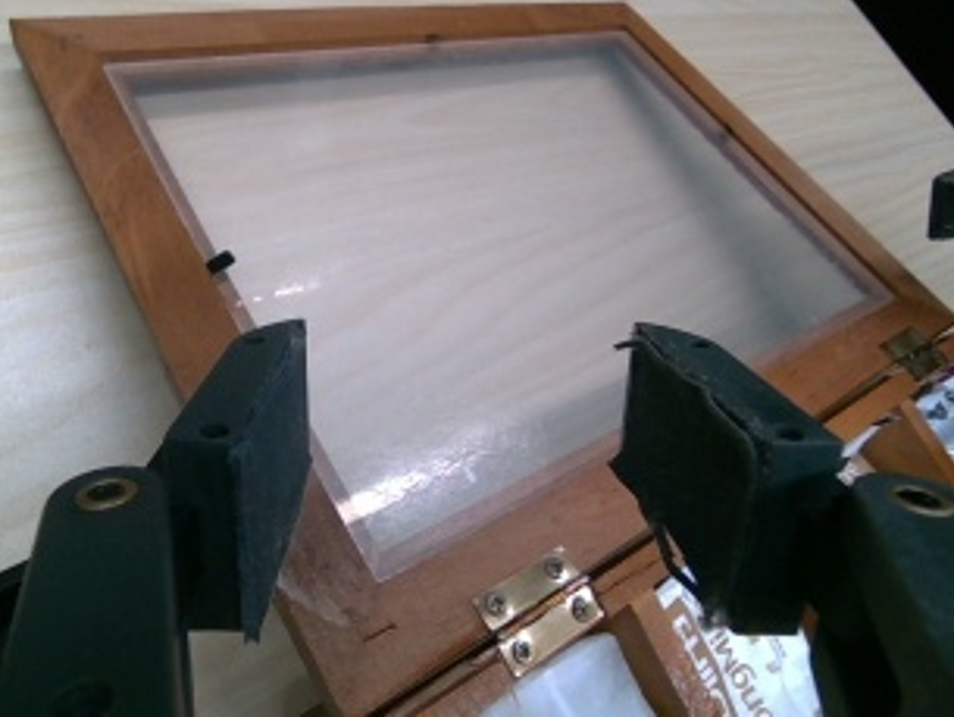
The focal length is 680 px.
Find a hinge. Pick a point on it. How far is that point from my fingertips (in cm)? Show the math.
Where the fingertips would meet: at (470, 386), depth ≈ 11.4 cm
Hinge: at (539, 608), depth ≈ 13.2 cm
Forward = object depth − fingertip depth = 13.2 − 11.4 = 1.8 cm
Right of the fingertips ≈ 1.5 cm
Down from the fingertips ≈ 4.5 cm
Straight-line distance = √(forward² + right² + down²) = √(1.8² + 1.5² + 4.5²) = 5.1 cm
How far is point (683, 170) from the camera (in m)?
0.30
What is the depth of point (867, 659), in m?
0.06
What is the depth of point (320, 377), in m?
0.19
